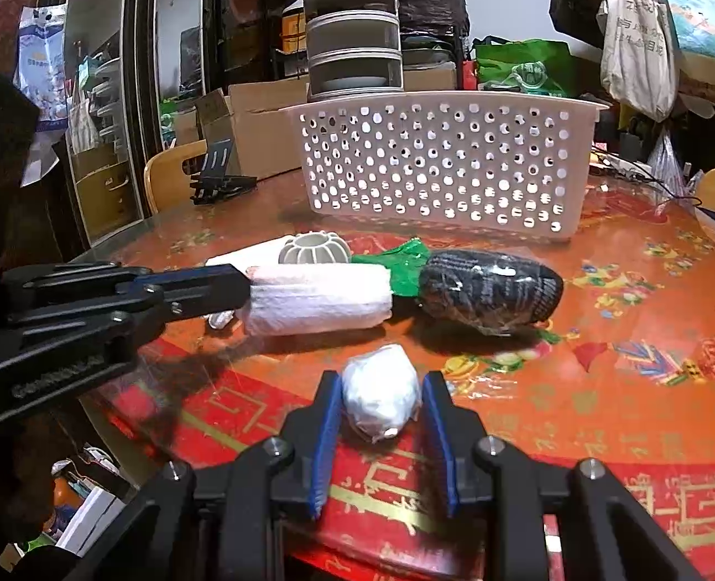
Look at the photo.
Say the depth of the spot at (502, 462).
6.8 cm or so.
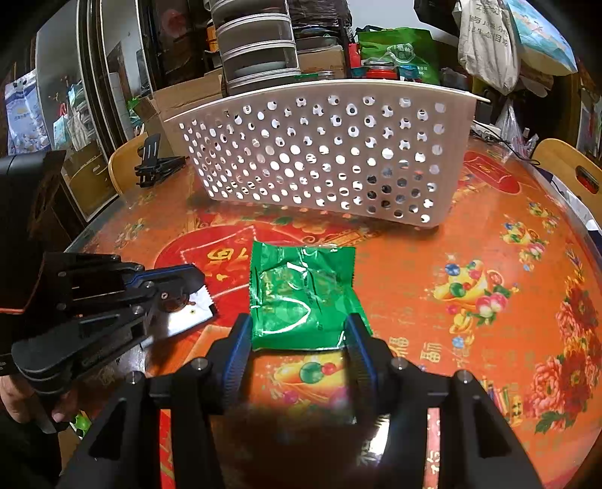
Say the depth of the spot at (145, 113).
39.0 cm or so.
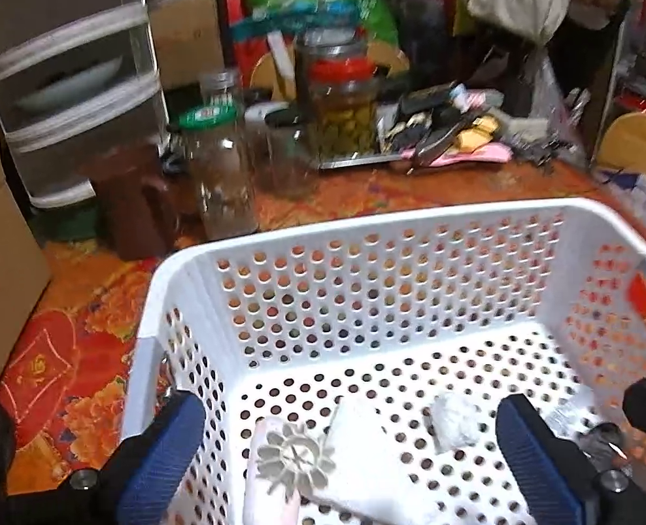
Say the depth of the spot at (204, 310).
24.1 cm or so.
